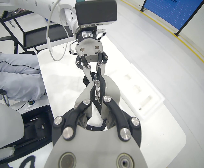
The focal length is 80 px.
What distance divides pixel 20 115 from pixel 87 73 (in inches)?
18.44

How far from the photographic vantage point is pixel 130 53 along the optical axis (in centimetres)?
149.1

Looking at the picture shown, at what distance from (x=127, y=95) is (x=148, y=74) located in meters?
1.134

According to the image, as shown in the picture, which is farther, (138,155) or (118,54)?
(118,54)

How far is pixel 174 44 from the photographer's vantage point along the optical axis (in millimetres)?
1764

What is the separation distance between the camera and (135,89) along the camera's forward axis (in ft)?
1.517

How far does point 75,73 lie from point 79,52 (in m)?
0.328

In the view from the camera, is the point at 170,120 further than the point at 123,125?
Yes

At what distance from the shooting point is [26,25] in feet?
5.497

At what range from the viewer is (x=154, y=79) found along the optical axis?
1251 mm

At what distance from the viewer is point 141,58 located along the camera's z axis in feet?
4.778

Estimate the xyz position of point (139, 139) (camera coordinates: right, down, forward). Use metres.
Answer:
(0.033, 0.048, 0.057)

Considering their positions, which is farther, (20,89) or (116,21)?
(116,21)

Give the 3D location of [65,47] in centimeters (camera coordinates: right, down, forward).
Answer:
(-25.9, -25.7, 59.1)

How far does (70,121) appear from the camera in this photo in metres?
0.063

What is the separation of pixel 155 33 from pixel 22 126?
2.870 metres

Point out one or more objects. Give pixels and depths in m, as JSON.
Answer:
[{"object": "blue board", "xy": [167, 14], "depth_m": 1.936}, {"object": "tabletop", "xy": [52, 71], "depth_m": 0.501}]

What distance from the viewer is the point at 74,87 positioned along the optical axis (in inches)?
18.35
